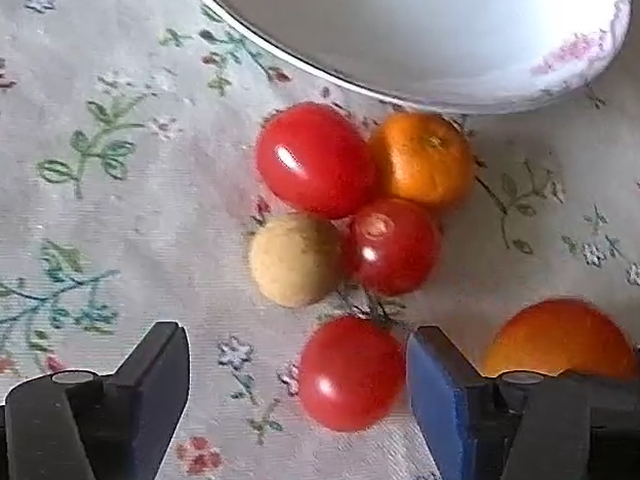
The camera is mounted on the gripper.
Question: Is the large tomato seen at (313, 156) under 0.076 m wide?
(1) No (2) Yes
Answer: (2) Yes

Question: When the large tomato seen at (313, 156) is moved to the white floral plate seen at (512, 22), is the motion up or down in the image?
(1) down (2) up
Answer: (2) up

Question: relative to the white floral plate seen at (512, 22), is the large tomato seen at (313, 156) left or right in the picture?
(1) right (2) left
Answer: (2) left

